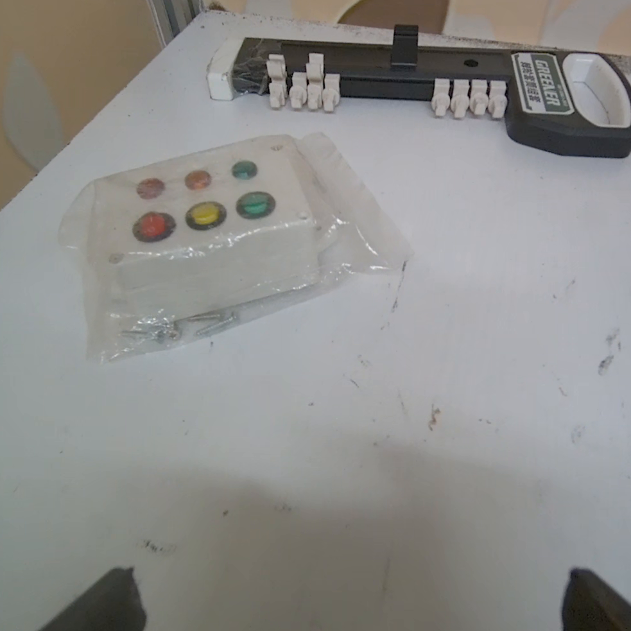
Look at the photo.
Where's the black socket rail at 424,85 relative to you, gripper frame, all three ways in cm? 5.0 cm to the right, 10.5 cm up, 26.5 cm forward
